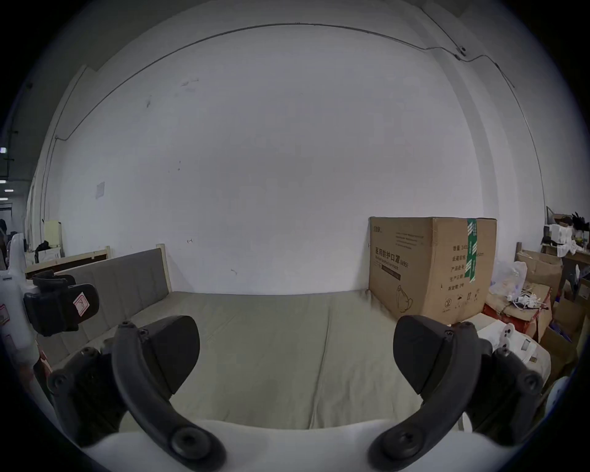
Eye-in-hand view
closest to cam between the surface at (333, 351) and the surface at (252, 264)?
The surface at (333, 351).
Give me the depth of the surface at (207, 299). I need it in millimeters. A rough figure will do.
It's 1017 millimetres away.
What's the as-the-crow-flies distance from the surface at (281, 344) to the surface at (252, 264) in millimeters? A rough figure will do.
They're about 611 millimetres apart.
Can you tell how far the surface at (196, 289) is from the camera in millimeters? A rough figure will do.
Close to 1141 millimetres.
nearer the camera? the surface at (281, 344) or the surface at (211, 250)
The surface at (281, 344) is closer.
